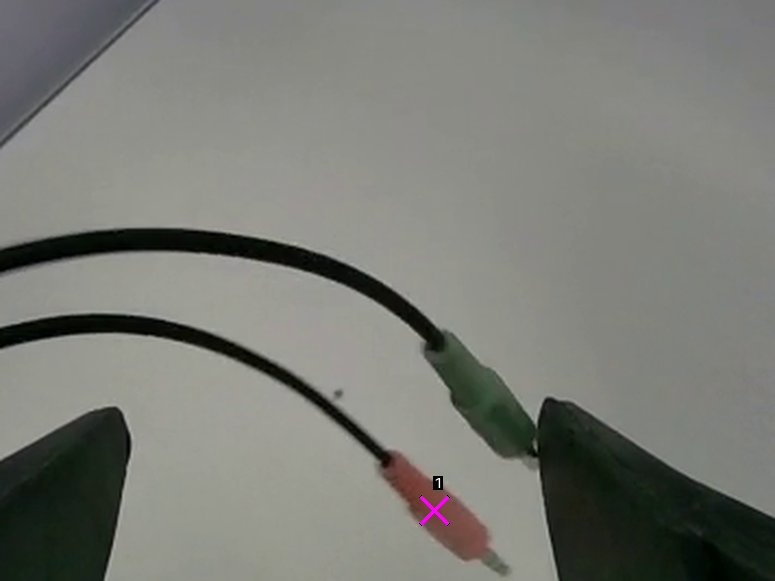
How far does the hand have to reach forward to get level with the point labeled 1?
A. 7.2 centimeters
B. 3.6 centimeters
A.
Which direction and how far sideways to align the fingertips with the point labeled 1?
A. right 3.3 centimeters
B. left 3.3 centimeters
A.
